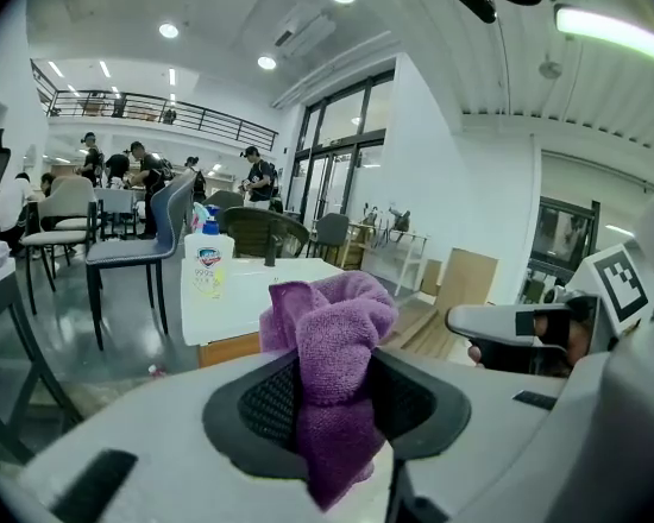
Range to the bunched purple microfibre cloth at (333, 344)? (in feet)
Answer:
0.3 feet
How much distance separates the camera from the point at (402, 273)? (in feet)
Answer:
6.4 feet
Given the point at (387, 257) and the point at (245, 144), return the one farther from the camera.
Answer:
The point at (245, 144)
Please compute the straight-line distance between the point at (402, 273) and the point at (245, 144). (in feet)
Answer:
18.0 feet
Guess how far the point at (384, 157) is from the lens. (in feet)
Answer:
9.0 feet
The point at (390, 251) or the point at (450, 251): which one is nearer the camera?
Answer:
The point at (450, 251)
